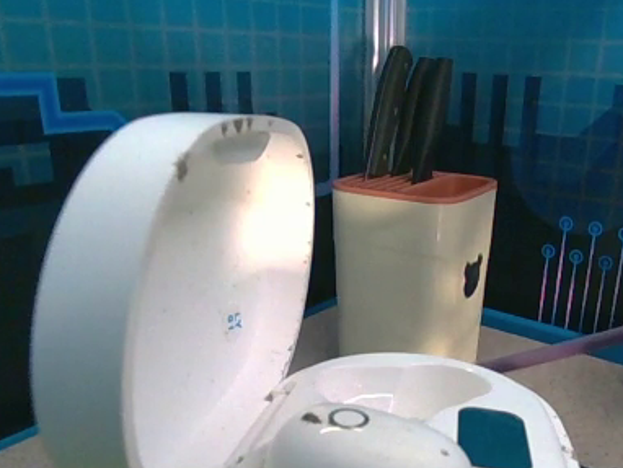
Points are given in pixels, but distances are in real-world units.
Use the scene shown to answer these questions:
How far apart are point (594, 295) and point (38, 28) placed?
2.103 ft

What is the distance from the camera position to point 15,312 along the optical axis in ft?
1.91

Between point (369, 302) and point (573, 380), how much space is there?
239 millimetres

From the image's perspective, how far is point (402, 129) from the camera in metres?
0.63

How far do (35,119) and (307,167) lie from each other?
1.763ft

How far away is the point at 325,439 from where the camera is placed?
0.191ft

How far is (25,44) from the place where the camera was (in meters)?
0.56

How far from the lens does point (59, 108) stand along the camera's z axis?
1.923 feet

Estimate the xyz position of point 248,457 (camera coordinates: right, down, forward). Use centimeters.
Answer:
(-0.6, 2.3, 6.5)

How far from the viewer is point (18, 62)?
557 mm

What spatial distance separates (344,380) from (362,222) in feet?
1.61

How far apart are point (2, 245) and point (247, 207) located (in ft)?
1.78

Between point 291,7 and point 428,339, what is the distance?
421 mm

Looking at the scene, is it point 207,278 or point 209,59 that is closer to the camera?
point 207,278

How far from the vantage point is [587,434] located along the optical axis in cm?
53.1

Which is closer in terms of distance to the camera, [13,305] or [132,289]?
[132,289]

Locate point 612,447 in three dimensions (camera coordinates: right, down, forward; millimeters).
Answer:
(261, 185, 510)

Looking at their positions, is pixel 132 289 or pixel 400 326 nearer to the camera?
pixel 132 289

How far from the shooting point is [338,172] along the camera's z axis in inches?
34.25

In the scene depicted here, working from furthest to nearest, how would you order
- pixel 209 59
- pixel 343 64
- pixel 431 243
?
1. pixel 343 64
2. pixel 209 59
3. pixel 431 243

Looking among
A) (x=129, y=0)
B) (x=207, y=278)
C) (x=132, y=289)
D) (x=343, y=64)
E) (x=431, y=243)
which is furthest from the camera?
(x=343, y=64)

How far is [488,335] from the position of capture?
743 mm

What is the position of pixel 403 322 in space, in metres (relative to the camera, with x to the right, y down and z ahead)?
(0.085, 0.081, 0.577)
